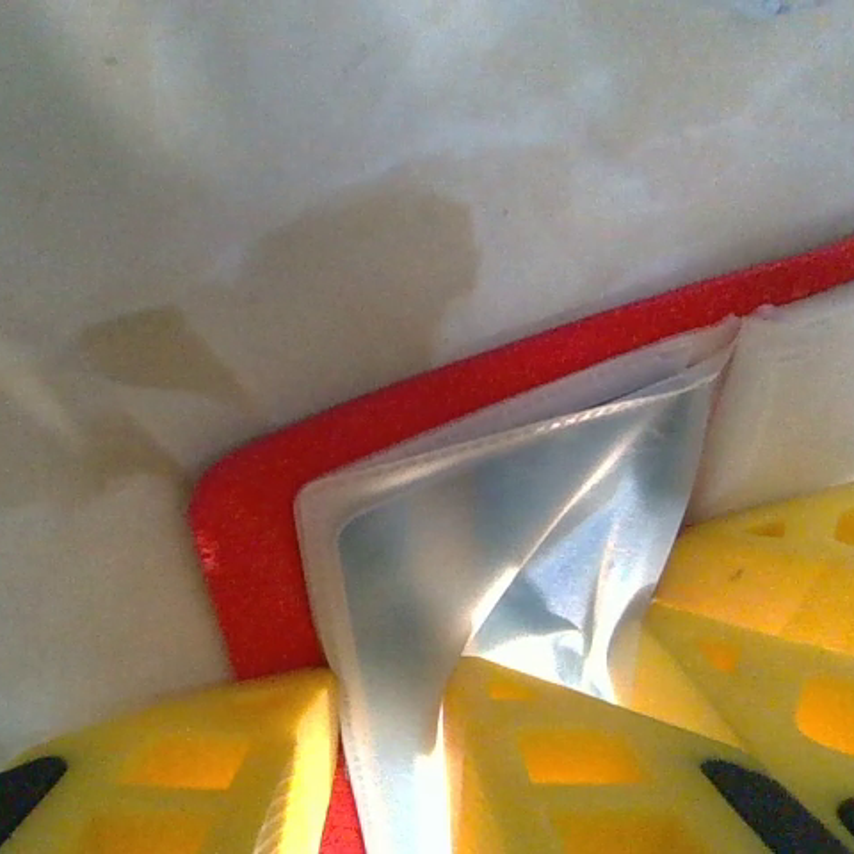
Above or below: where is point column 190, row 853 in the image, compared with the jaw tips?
Below
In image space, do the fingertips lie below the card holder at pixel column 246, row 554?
Yes
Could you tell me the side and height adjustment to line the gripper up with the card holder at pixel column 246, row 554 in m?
Left by 0.013 meters, up by 0.031 meters
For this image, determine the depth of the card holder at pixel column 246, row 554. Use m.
0.069 meters
